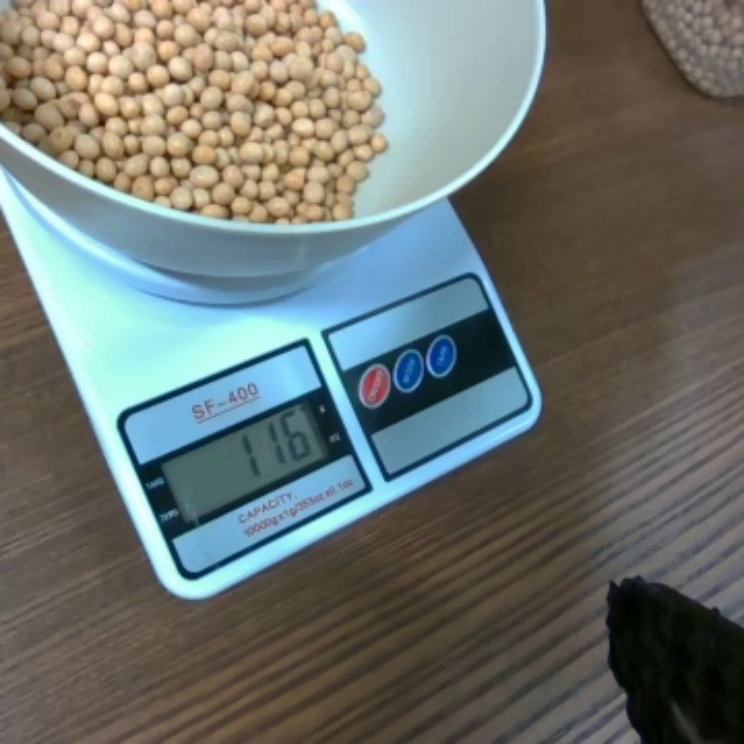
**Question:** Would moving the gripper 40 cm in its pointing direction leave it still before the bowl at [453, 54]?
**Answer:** Nope.

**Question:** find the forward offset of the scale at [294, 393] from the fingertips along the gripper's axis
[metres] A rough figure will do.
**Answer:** 0.13

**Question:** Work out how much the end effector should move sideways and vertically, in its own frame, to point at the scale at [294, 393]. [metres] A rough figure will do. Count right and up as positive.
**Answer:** -0.01, -0.03

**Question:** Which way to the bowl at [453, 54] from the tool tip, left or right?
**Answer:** right

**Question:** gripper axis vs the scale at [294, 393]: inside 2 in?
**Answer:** Yep.

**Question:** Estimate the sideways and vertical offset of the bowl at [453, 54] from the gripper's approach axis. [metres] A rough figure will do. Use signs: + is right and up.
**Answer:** 0.04, 0.07

